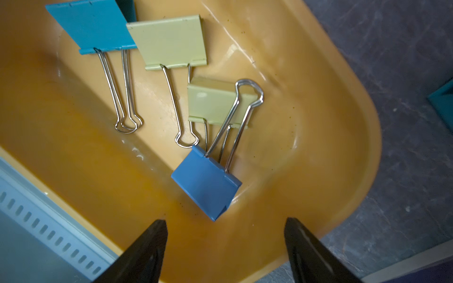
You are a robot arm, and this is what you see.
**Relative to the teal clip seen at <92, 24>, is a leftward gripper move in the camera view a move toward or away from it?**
Toward

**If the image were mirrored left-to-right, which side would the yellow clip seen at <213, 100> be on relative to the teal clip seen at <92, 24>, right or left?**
Left

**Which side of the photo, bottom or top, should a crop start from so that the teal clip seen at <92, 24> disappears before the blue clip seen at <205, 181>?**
Top

